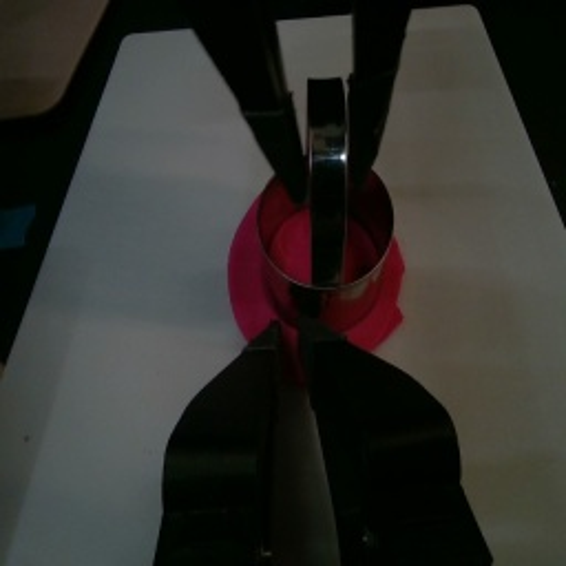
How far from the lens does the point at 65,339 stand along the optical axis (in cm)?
16.6

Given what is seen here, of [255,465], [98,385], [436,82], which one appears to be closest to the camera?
[255,465]

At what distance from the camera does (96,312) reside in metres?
0.171

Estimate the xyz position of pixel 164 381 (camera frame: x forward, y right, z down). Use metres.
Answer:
(0.157, -0.054, 0.033)

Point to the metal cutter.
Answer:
(332, 248)

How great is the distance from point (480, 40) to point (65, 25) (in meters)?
0.322

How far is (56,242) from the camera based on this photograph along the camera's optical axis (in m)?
0.191

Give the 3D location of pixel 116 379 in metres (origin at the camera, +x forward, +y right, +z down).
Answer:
(0.157, -0.077, 0.033)

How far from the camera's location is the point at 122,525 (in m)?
0.132

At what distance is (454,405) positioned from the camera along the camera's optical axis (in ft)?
0.463

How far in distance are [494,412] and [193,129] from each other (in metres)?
0.204

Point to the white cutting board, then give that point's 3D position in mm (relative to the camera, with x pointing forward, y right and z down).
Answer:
(133, 266), at (182, -79, -7)

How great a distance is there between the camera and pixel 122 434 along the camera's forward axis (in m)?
0.147

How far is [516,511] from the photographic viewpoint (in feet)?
0.410

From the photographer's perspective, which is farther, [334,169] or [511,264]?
[511,264]

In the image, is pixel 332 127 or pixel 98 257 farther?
pixel 98 257

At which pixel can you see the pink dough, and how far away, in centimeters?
(253, 284), 15.1 centimeters

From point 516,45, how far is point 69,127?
0.309 metres

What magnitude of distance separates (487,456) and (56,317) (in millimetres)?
200

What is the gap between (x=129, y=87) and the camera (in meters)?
0.245
